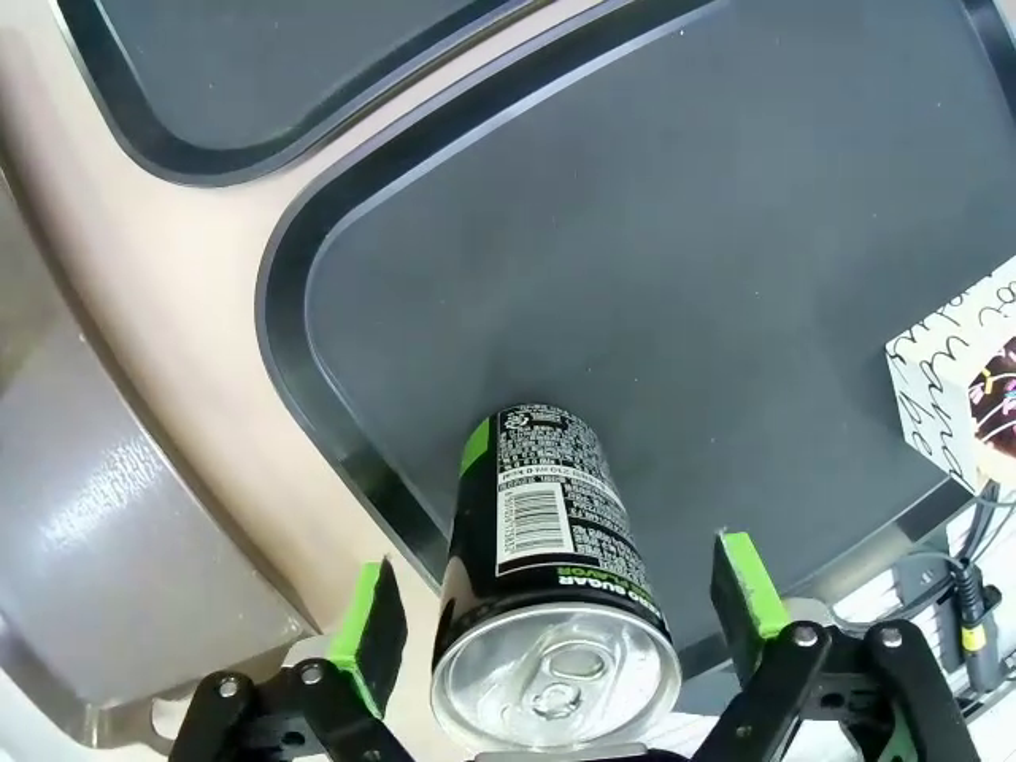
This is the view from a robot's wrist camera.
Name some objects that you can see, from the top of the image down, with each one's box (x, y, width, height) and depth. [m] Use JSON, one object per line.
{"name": "dark gray tray", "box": [257, 0, 759, 675], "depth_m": 0.188}
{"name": "dark gray tray", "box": [57, 0, 489, 186], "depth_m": 0.168}
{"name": "white patterned box", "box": [886, 257, 130, 237], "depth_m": 0.169}
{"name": "black soda can", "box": [432, 403, 249, 349], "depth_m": 0.106}

